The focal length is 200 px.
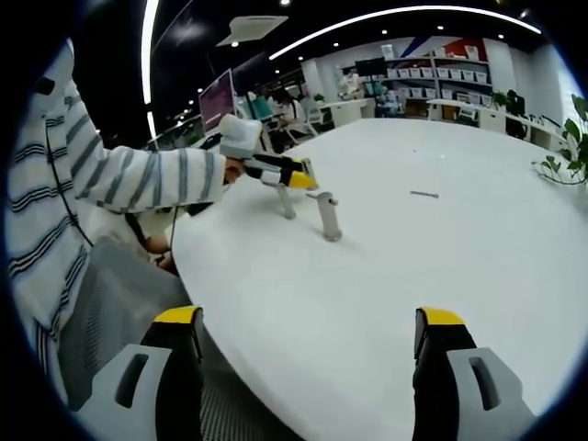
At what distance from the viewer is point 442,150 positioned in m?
0.418

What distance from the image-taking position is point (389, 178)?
1.173 ft

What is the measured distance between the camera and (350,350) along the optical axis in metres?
0.139

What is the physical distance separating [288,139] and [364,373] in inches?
97.95

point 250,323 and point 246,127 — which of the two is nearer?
point 250,323

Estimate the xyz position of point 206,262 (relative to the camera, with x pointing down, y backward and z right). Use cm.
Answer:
(6.4, -29.5, -16.4)

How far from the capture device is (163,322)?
71mm

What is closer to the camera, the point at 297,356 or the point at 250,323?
the point at 297,356

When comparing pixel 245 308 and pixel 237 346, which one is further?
pixel 245 308

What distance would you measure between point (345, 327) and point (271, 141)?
2.494 metres

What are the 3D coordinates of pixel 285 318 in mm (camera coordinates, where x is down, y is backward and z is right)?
(97, -183, -18)

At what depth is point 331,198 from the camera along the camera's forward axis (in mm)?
225

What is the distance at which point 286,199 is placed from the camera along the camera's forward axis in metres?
0.313

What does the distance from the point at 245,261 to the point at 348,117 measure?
3400 millimetres

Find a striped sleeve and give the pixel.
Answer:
[139, 179]

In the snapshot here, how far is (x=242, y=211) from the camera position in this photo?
40.8 centimetres

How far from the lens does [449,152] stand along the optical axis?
40.3 cm

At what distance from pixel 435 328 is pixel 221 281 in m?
0.257
